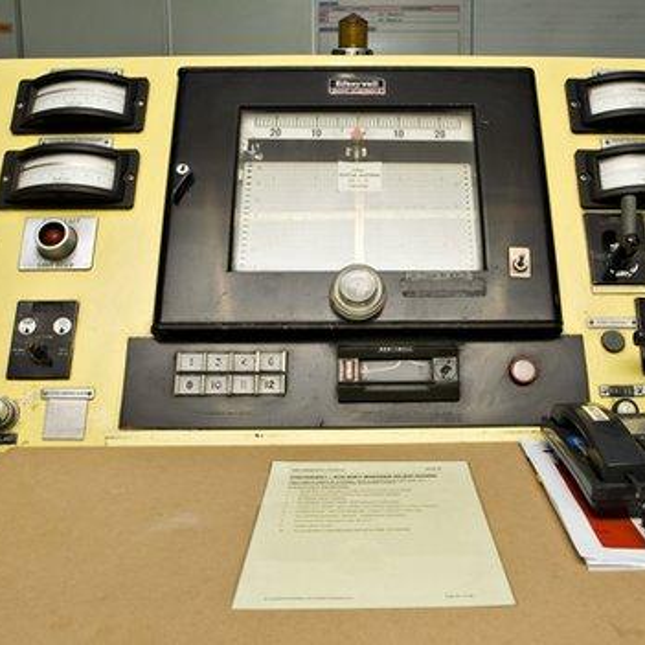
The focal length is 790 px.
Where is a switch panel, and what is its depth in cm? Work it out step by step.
Position in the image: (230, 373)
Edges: (175, 375), (285, 372)
Size in the image = √((285 - 175)² + (375 - 372)²) = 110 px
Actual size ≈ 12.9 cm
Distance = focal length · actual size / size in the image = 790 · 12.9 / 110 = 92.6 cm
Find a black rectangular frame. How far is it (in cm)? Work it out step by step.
Position in the image: (307, 293)
Edges: (168, 208), (546, 204)
Size in the image = √((546 - 168)² + (208 - 204)²) = 378 px
Actual size ≈ 47.4 cm
Distance = focal length · actual size / size in the image = 790 · 47.4 / 378 = 99.1 cm
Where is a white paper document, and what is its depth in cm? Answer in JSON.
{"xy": [636, 550], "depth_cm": 65.6}
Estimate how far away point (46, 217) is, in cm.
101.5
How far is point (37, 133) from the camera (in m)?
1.06
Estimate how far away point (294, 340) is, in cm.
94.8
